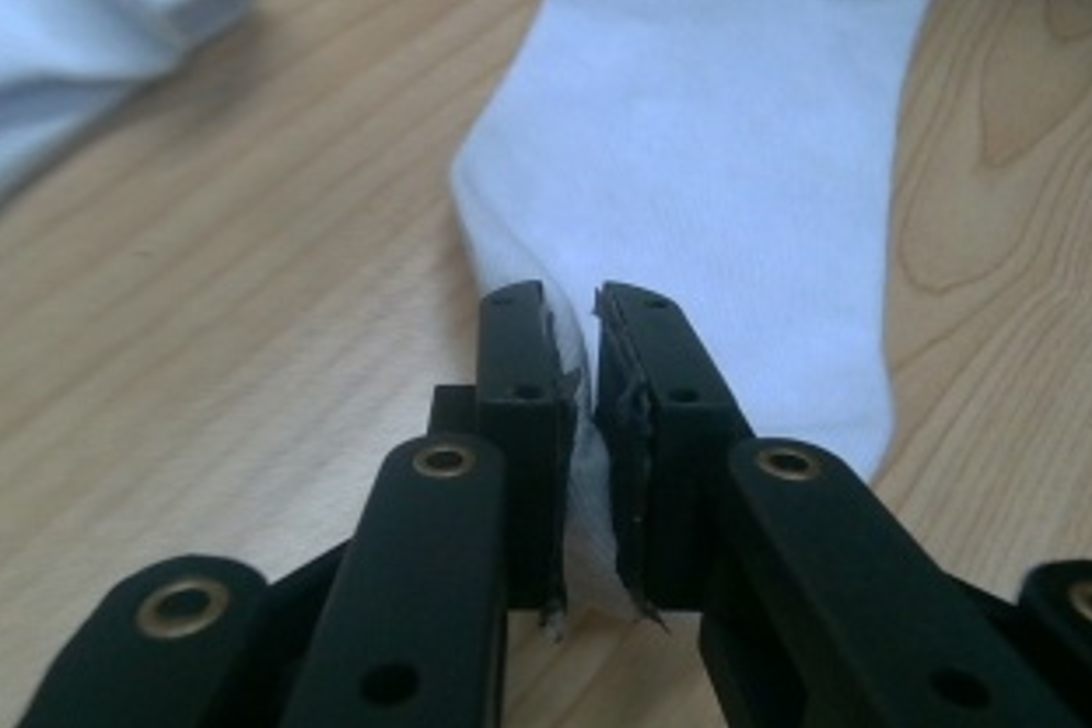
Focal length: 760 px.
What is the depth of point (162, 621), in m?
0.059
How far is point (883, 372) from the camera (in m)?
0.132
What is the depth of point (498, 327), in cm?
9.9
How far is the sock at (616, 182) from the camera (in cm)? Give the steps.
Real span ≈ 8.6 cm
Endpoints: (456, 167), (888, 210)
Span in pixels = √((888 − 456)² + (210 − 167)²) = 434 px
Depth = focal length × real span ÷ span in pixels = 760 × 8.6 ÷ 434 = 15.1 cm
